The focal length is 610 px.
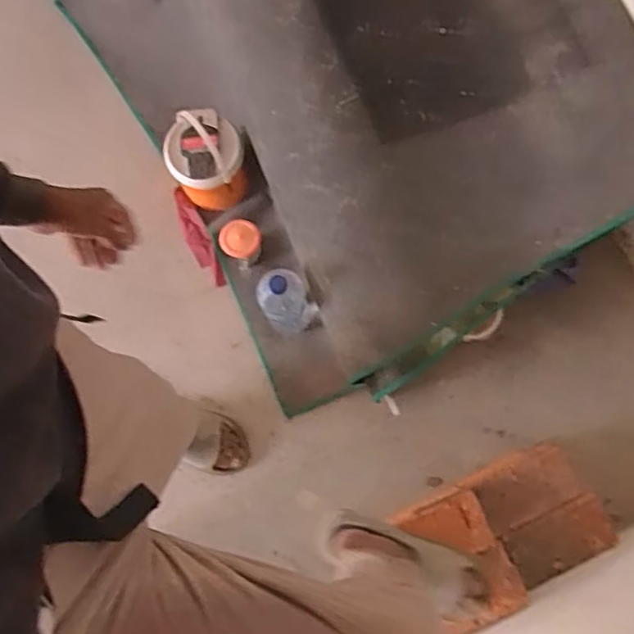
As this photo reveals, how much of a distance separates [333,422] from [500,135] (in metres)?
0.65

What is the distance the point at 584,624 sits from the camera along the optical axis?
0.88 meters

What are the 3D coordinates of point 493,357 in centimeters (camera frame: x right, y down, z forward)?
(35.8, 8.2, 123.2)

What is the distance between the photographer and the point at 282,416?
129.4 centimetres

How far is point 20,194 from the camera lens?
622 mm

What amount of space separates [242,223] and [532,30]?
629mm

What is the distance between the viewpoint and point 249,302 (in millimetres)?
1324

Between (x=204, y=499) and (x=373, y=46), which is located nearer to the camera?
(x=373, y=46)

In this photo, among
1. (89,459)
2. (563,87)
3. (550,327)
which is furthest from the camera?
(550,327)

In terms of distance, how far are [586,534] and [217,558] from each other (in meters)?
0.78

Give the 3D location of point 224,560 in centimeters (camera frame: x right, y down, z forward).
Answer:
(-8.5, 22.3, 55.5)

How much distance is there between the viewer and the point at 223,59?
119.1cm

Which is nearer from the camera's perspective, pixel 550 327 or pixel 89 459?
pixel 89 459

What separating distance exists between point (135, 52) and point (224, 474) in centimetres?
94.4

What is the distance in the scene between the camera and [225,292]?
134.3cm

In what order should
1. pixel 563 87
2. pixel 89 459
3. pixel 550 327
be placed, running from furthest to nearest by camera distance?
pixel 550 327 → pixel 563 87 → pixel 89 459

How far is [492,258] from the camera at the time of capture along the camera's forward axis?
3.533 ft

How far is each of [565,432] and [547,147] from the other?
1.777 feet

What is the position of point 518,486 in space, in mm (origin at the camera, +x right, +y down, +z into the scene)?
(359, 303, 1081)

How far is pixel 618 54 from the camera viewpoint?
961 millimetres

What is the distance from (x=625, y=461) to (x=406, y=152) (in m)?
0.71

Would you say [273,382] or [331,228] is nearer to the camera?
[331,228]

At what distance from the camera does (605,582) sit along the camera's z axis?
0.97 metres
